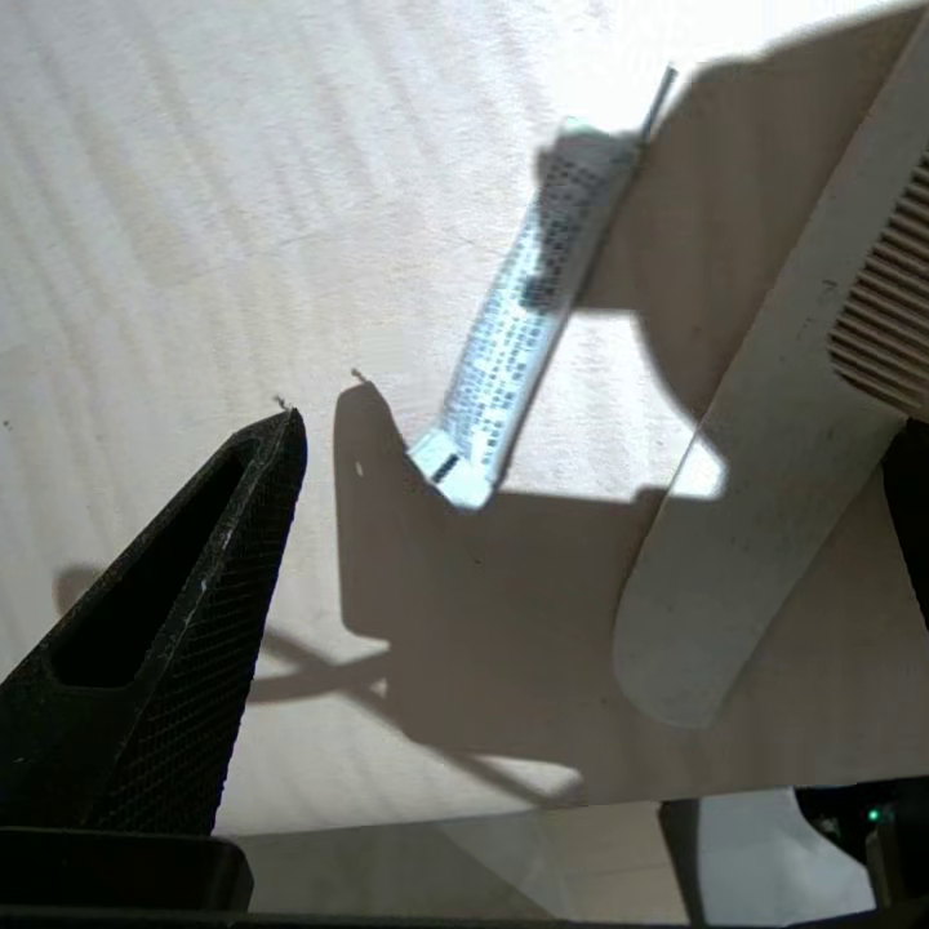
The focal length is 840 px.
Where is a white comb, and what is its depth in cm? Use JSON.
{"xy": [798, 389], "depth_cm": 12.0}
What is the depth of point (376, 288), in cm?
13.4
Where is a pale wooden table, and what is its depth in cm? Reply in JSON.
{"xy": [25, 234], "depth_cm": 15.0}
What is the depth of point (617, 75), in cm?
11.4
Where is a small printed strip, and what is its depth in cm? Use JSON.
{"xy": [528, 311], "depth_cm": 12.5}
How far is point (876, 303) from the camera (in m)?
0.114
